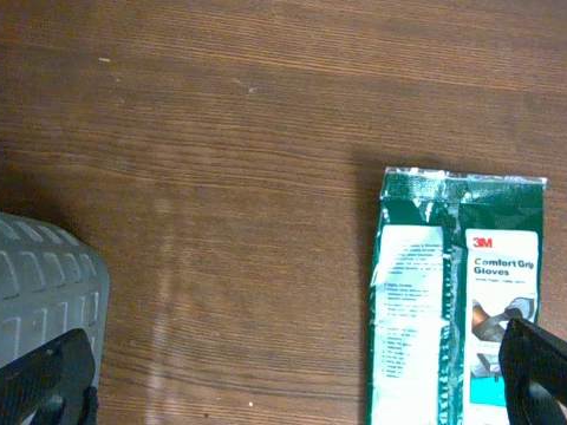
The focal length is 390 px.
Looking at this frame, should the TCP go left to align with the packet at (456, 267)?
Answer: no
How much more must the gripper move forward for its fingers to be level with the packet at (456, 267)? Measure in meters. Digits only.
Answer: 0.18
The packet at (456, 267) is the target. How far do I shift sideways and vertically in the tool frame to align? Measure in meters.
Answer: 0.13 right and 0.10 down
